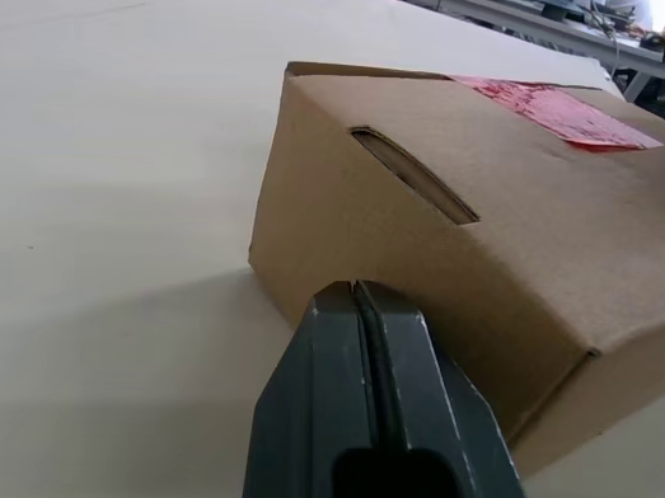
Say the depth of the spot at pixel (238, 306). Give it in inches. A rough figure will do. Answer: ~5 in
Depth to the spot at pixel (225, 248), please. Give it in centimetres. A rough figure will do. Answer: ~14 cm
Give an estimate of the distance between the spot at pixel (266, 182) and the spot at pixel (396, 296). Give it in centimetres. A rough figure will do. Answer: ~6 cm
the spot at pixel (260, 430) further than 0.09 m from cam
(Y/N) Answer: N
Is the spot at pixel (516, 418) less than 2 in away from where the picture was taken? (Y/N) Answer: N
